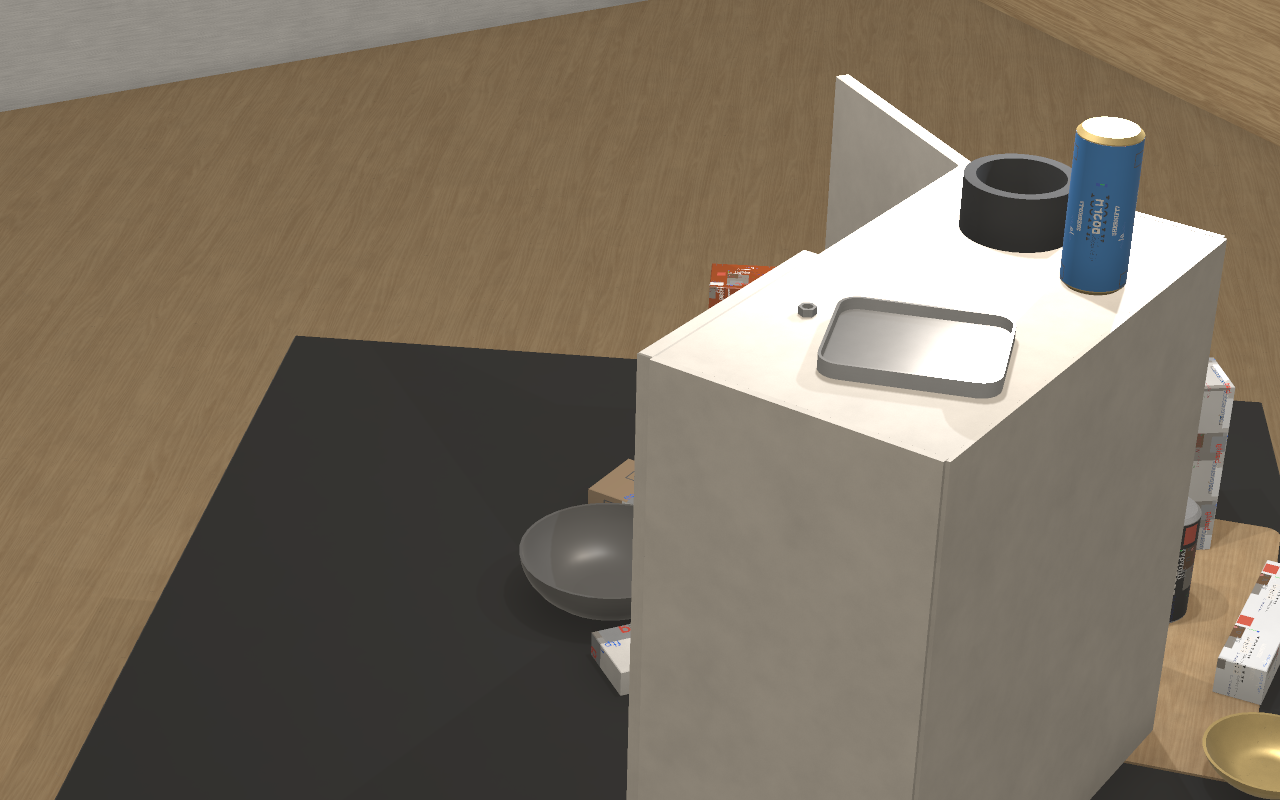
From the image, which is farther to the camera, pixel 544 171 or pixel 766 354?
pixel 544 171

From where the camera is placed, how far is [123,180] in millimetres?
5027

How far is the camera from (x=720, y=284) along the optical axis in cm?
249.2

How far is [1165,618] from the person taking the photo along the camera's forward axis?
2.186 m

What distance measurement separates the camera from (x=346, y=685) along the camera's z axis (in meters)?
2.295

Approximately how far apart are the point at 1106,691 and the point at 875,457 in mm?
515

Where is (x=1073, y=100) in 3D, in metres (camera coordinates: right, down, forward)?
(0.999, -0.690, 5.550)

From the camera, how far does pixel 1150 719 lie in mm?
2240

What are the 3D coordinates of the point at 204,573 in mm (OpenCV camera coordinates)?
(-445, 177, 2462)

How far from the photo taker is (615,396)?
9.240 feet

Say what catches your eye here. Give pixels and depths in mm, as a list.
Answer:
- bowl (583,559): 2482 mm
- can (1101,205): 1873 mm

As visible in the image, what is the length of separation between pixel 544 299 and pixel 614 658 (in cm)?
232.5

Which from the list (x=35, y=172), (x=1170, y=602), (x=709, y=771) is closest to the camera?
(x=709, y=771)

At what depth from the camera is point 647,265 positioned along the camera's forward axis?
4.717 m

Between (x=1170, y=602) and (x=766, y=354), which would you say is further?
(x=1170, y=602)

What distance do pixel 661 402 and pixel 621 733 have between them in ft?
1.735

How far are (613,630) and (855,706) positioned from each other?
560 mm

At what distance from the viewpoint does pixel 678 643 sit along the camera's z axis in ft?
6.222
